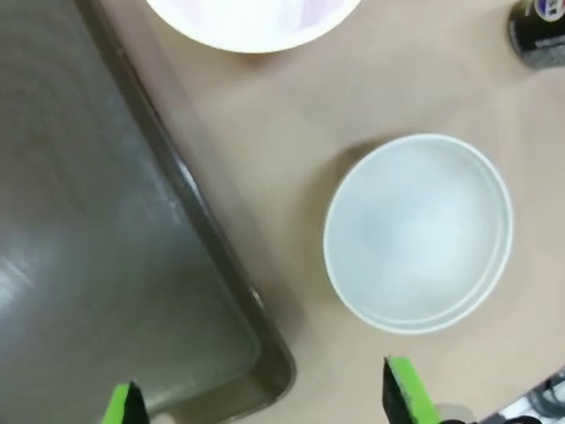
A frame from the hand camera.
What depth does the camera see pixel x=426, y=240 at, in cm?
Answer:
28.9
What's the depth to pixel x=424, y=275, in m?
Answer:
0.294
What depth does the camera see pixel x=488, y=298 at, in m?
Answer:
0.318
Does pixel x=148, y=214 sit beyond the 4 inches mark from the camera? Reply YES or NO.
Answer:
YES
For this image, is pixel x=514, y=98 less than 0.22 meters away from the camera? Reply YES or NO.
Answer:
NO
